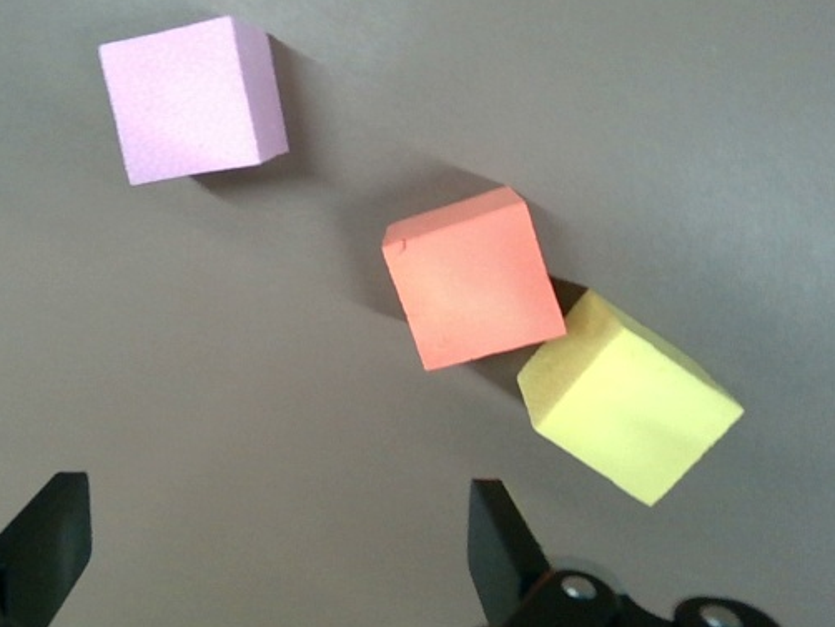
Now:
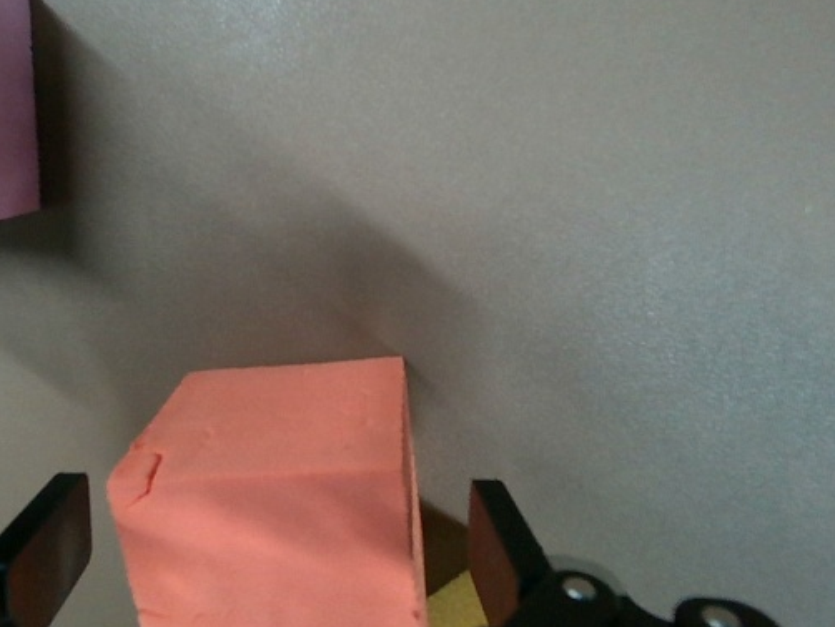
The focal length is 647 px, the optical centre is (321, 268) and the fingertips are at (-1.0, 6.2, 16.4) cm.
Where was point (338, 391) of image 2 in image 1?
[479, 204]
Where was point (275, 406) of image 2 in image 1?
[447, 215]
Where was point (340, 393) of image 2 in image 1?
[480, 203]
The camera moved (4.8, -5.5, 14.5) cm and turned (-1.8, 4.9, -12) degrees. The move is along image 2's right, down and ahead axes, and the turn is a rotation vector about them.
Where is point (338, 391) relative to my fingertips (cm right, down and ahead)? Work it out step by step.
Match in image 1: (479, 204)
Lens distortion: small
Without the rotation = (479, 204) rotated by (1.8, -4.9, 12) degrees = (434, 213)
Disparity in y = 213 - 391 = -178 px
Pixels from centre = 213 - 268 = -55 px
Depth = (focal length * move down - pixels from centre * move ahead) / disparity = (647 * (-5.5) - (-55) * 14.5) / (-178) = (-3558.5 - (-797.5)) / (-178) = -2761 / (-178) = 15.5 cm
Right of the camera = (x - centre x) * depth / focal length = (338 - 321) * 15.5 / 647 = 0.4 cm
Down from the camera = (y - centre y) * depth / focal length = (391 - 268) * 15.5 / 647 = 2.9 cm
From the fingertips = (right, down, depth) - fingertips = (0.4, 2.9, 15.5) - (-1.0, 6.2, 16.4) = (1.4, -3.3, -0.9) cm
Would the fingertips close on that exact spot? no
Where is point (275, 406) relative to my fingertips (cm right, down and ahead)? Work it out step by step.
Match in image 1: (447, 215)
Lens distortion: small
Without the rotation = (447, 215) rotated by (1.8, -4.9, 12) degrees = (401, 217)
Disparity in y = 217 - 406 = -189 px
Pixels from centre = 217 - 268 = -51 px
Depth = (focal length * move down - pixels from centre * move ahead) / disparity = (647 * (-5.5) - (-51) * 14.5) / (-189) = (-3558.5 - (-739.5)) / (-189) = -2819 / (-189) = 14.9 cm
Right of the camera = (x - centre x) * depth / focal length = (275 - 321) * 14.9 / 647 = -1.1 cm
Down from the camera = (y - centre y) * depth / focal length = (406 - 268) * 14.9 / 647 = 3.2 cm
From the fingertips = (right, down, depth) - fingertips = (-1.1, 3.2, 14.9) - (-1.0, 6.2, 16.4) = (-0.1, -3.0, -1.5) cm
Would the fingertips close on that exact spot? no
